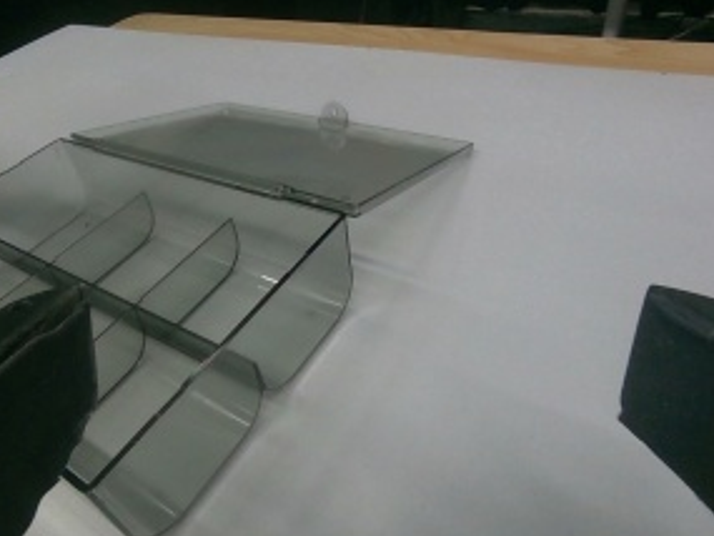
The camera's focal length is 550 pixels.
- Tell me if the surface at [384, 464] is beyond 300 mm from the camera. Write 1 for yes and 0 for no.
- 0
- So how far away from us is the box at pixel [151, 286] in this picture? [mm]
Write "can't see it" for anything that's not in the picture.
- Estimated at 247 mm.
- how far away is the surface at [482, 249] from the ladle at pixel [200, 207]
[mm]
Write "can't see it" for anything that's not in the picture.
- can't see it
